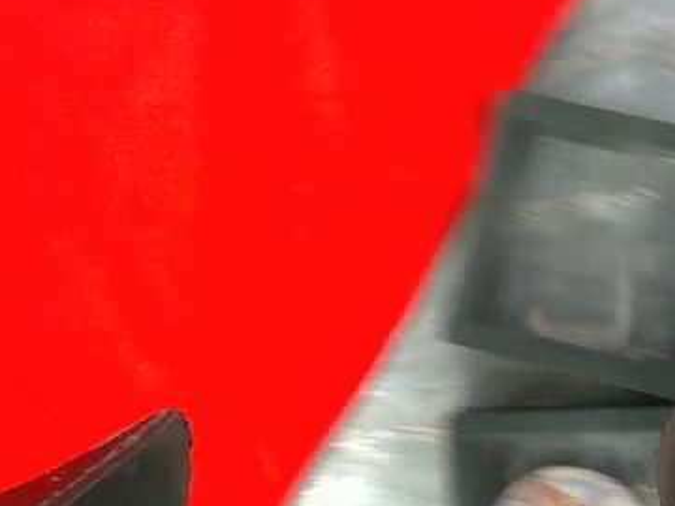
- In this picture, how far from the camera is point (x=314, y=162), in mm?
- 244 millimetres
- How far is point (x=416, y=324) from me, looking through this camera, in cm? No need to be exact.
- 24 centimetres
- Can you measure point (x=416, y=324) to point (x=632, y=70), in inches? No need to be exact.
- 4 inches
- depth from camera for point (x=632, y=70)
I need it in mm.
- 225 millimetres
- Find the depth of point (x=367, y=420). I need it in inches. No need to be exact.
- 9 inches
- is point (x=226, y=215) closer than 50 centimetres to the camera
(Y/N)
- Y
